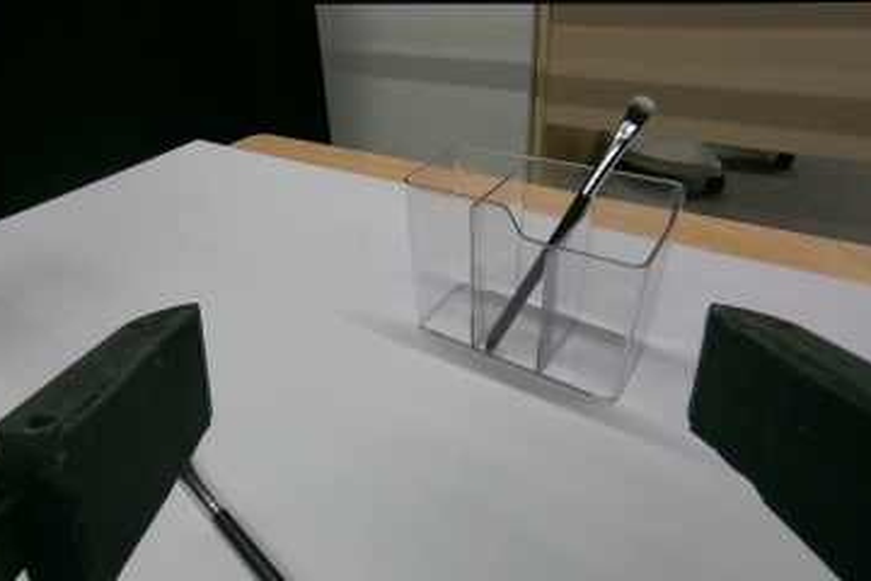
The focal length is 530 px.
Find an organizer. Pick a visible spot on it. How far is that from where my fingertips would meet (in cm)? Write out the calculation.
Where the fingertips would meet: pixel (441, 330), depth ≈ 11.2 cm
Organizer: pixel (560, 347), depth ≈ 26.9 cm
Forward = object depth - fingertip depth = 26.9 - 11.2 = 15.7 cm
Right of the fingertips ≈ 7.4 cm
Down from the fingertips ≈ 2.0 cm
Straight-line distance = √(forward² + right² + down²) = √(15.7² + 7.4² + 2.0²) = 17.5 cm
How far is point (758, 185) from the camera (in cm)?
174.1
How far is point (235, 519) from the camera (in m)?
0.234
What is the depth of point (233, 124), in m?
1.509
